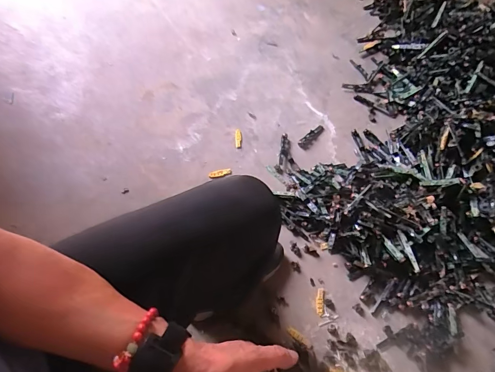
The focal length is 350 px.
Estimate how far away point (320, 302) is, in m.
0.81
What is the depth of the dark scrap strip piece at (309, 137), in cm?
103.0
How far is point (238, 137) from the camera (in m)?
1.01
